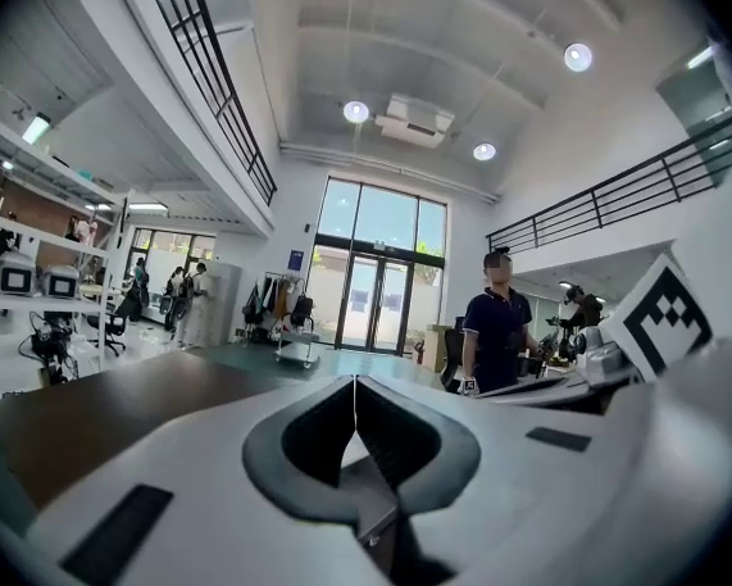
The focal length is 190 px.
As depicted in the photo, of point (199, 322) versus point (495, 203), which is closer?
point (199, 322)

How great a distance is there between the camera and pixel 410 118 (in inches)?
120.85

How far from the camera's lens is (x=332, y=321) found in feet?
15.639

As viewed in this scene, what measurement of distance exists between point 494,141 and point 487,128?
1.669 feet

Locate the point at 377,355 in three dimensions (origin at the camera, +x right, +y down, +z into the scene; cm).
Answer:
(28.9, 154.6, 464.1)

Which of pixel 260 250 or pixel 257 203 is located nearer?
pixel 257 203

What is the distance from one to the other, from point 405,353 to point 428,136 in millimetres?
5532

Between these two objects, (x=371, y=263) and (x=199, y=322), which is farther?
(x=371, y=263)

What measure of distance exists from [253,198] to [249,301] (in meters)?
2.196

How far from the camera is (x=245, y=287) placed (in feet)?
13.273

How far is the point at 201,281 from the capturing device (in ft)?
10.919

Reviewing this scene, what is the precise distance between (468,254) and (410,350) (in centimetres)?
321.9

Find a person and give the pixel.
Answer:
[496,327]

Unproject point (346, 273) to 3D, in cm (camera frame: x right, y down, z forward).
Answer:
(-48.8, -49.0, 485.9)

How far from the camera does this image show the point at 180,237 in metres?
3.834

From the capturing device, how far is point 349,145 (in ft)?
14.804

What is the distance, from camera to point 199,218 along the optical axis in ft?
12.169

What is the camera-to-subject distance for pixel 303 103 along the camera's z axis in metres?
3.456
